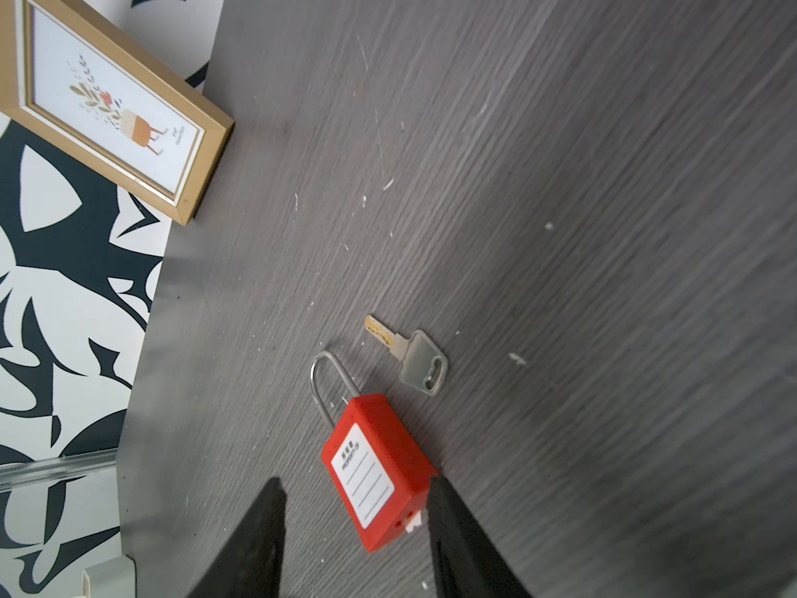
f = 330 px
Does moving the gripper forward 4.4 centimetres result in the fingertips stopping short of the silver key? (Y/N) Y
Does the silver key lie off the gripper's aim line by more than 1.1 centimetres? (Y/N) Y
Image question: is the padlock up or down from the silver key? down
